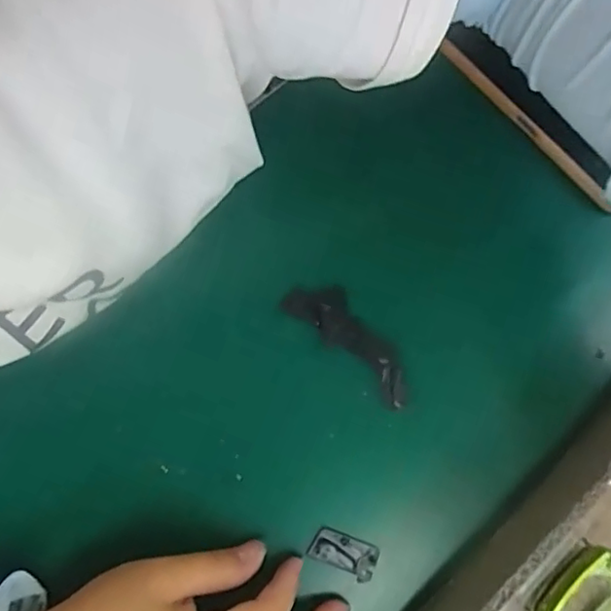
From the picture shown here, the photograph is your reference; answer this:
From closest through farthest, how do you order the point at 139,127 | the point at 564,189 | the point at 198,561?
the point at 139,127
the point at 198,561
the point at 564,189

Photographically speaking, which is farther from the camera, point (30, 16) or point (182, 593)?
point (182, 593)

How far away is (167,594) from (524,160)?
305 mm

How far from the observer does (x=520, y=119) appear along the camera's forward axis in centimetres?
35.8

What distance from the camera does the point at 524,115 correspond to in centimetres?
35.4

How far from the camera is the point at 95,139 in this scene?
223 millimetres

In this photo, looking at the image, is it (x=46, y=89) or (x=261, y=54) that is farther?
(x=261, y=54)

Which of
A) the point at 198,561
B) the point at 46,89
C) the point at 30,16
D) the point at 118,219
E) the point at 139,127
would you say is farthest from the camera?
the point at 198,561

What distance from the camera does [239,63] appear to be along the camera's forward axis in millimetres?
230

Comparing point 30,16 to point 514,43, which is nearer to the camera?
point 30,16

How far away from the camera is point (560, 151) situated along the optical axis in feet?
1.15

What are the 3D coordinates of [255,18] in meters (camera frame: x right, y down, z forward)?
(-0.018, -0.102, 0.216)

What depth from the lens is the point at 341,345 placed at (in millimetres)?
336

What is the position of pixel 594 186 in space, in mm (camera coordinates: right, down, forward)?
(165, -68, 345)

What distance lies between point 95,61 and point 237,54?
5.3cm

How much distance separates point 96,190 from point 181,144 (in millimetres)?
38

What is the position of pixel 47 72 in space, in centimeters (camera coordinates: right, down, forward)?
(-8.4, -7.6, 19.6)

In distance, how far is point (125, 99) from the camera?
0.21 m

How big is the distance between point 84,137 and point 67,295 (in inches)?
3.14

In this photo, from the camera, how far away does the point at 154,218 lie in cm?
26.9

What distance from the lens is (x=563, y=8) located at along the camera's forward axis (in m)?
0.27

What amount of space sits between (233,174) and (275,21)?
0.312ft
